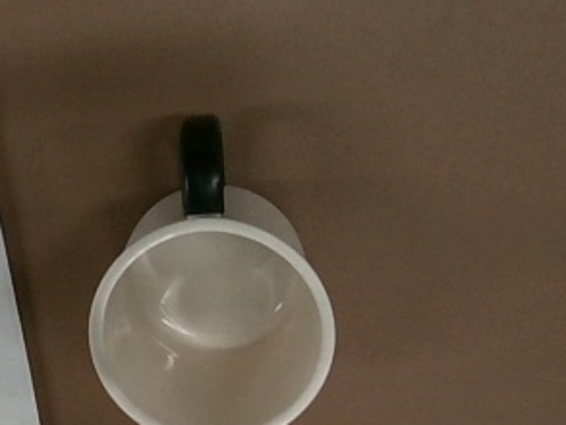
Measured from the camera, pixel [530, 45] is 35.2 centimetres away.
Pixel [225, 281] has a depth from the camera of 36.9 centimetres.
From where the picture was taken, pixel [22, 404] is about 38.1 centimetres away.
